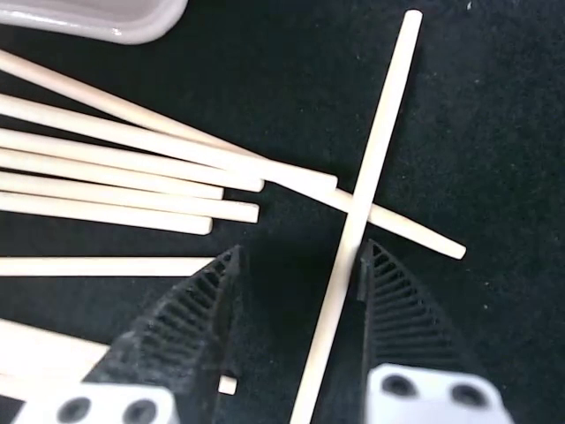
The spot at pixel <36, 59> lies at roughly 125 millimeters from the camera.
Along the camera's viewing axis, the spot at pixel <54, 165> is 124 millimeters out.
Between the spot at pixel <451, 344> and the spot at pixel <203, 26>, the lens is nearest to the spot at pixel <451, 344>.
The range from the camera to the spot at pixel <480, 391> is 76 millimeters.
The camera sees the spot at pixel <506, 375> at a depth of 129 millimeters.
The camera depth at the spot at pixel <237, 67> is 125 millimeters.
The spot at pixel <54, 165> and the spot at pixel <451, 344> are 121 millimeters apart.
